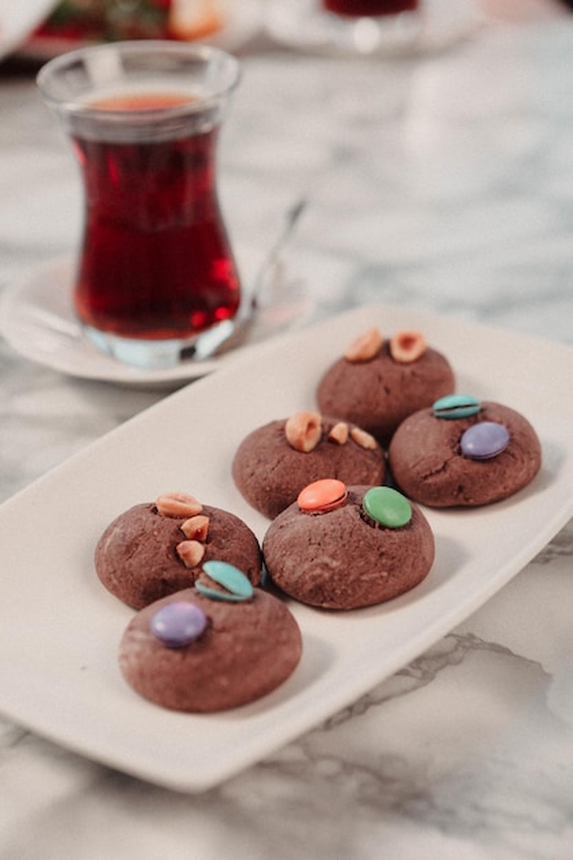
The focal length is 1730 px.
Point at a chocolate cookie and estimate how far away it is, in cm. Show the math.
Position in the image: (210, 647)
Opposite edges: (120, 661), (300, 634)
Apparent span = √((300 - 120)² + (661 - 634)²) = 182 px
True span ≈ 4.1 cm
Depth = focal length · true span / apparent span = 1730 · 4.1 / 182 = 39.0 cm
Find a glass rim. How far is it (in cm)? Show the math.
Position in the image: (143, 51)
Opposite edges: (36, 83), (239, 70)
Apparent span = √((239 - 36)² + (83 - 70)²) = 203 px
True span ≈ 6.6 cm
Depth = focal length · true span / apparent span = 1730 · 6.6 / 203 = 56.2 cm
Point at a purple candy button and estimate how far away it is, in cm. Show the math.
Position in the image: (177, 624)
Opposite edges: (151, 629), (205, 617)
Apparent span = √((205 - 151)² + (629 - 617)²) = 55 px
True span ≈ 1.2 cm
Depth = focal length · true span / apparent span = 1730 · 1.2 / 55 = 37.7 cm
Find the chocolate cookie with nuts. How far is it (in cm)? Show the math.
Position in the image: (171, 548)
Opposite edges: (95, 562), (253, 533)
Apparent span = √((253 - 95)² + (562 - 533)²) = 161 px
True span ≈ 4.0 cm
Depth = focal length · true span / apparent span = 1730 · 4.0 / 161 = 43.0 cm
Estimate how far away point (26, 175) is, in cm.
75.0
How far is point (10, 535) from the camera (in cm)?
43.4
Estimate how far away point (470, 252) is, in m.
0.662
